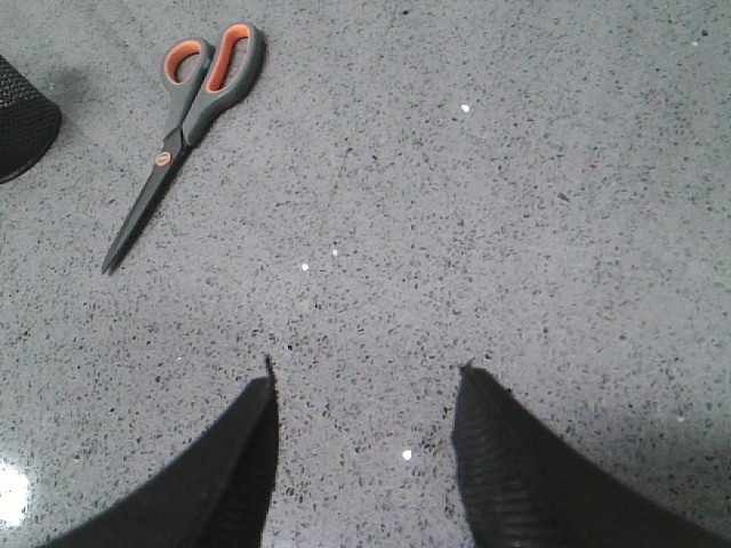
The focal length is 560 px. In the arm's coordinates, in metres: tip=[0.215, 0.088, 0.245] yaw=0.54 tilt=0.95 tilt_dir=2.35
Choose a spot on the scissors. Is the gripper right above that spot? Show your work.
Scissors: pixel (201, 96)
Spot straight below the gripper: (479, 503)
Offset right in the image: about -0.147 m
Offset up in the image: about 0.261 m
Image right, in the arm's axes = (cos(yaw), sin(yaw)) = (cos(0.54), sin(0.54)) = (0.858, 0.514)
Image up, in the arm's axes = (-sin(yaw), cos(yaw)) = (-0.514, 0.858)
Move = offset right * image right + offset up * image up = -0.147 * (0.858, 0.514) + 0.261 * (-0.514, 0.858) = (-0.260, 0.148) m
Goal = tip + move = (0.215, 0.088) + (-0.260, 0.148) = (-0.045, 0.236) m
Length of the move = sqrt((-0.260)^2 + 0.148^2) = 0.299 m
Lined up (within 0.02 m)? 0.299 >= 0.02, so no
